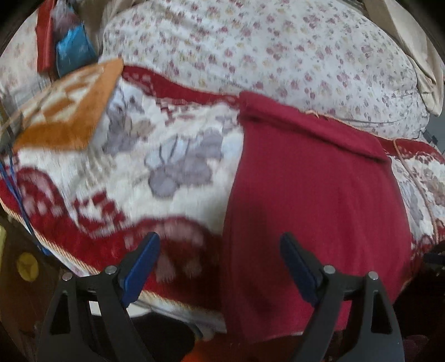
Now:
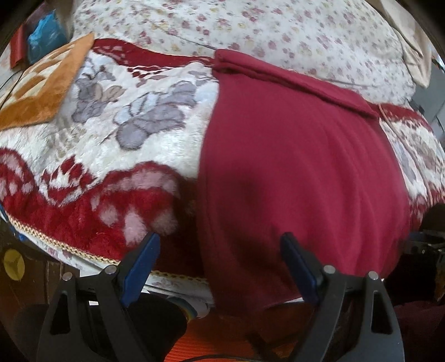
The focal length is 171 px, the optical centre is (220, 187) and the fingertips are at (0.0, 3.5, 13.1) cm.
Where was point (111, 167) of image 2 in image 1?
[144, 211]
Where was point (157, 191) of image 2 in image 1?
[187, 243]
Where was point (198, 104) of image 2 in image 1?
[225, 158]
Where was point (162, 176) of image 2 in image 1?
[192, 230]
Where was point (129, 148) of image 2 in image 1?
[161, 196]
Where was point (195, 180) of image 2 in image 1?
[220, 236]
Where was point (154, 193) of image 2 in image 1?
[185, 244]
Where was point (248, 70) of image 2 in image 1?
[271, 119]
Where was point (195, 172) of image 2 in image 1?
[220, 228]
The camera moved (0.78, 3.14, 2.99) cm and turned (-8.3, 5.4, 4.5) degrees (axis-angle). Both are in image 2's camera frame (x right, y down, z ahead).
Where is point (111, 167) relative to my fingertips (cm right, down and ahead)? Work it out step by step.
In image 1: (144, 211)
Lens distortion: too large to triangulate
Depth ≈ 15.2 cm
Right of the camera ≈ -11.3 cm
Down from the camera ≈ -2.1 cm
Offset = (right, down, depth) − fingertips = (-11.3, -2.1, 15.2) − (0.0, 3.5, 13.1) = (-11.3, -5.6, 2.1) cm
Between the fingers? no
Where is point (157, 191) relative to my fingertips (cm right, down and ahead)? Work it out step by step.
In image 1: (187, 243)
Lens distortion: too large to triangulate
Depth ≈ 13.9 cm
Right of the camera ≈ -5.3 cm
Down from the camera ≈ 0.3 cm
Offset = (right, down, depth) − fingertips = (-5.3, 0.3, 13.9) − (0.0, 3.5, 13.1) = (-5.3, -3.2, 0.8) cm
Between the fingers? no
